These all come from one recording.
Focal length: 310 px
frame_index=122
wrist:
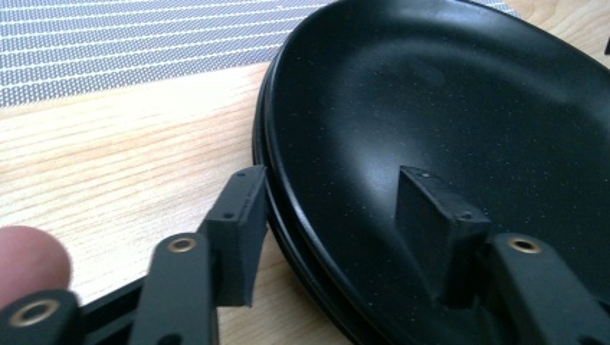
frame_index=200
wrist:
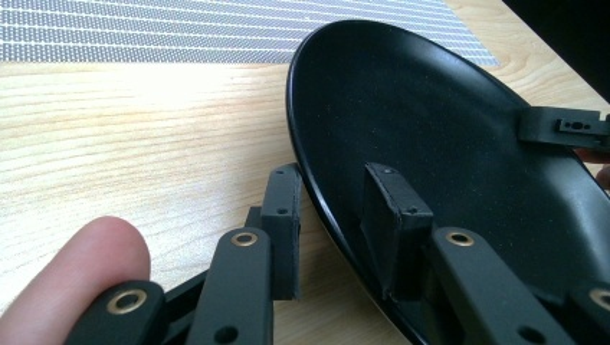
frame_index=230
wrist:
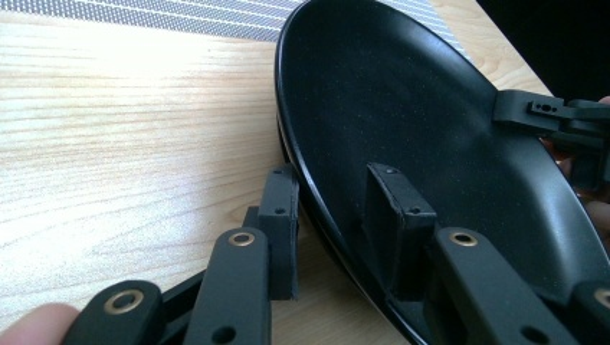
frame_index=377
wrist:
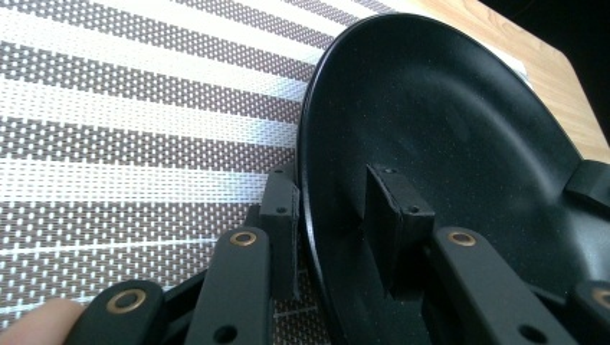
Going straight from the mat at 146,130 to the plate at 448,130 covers six inches.
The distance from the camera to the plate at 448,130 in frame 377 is seven inches.
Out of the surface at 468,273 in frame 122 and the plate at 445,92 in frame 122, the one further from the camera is the plate at 445,92 in frame 122.
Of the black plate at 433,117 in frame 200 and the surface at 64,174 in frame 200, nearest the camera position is the surface at 64,174 in frame 200.
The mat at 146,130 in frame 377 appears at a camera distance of four inches.
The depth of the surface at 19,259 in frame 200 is four inches.
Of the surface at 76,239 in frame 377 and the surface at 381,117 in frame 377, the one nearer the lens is the surface at 76,239 in frame 377.
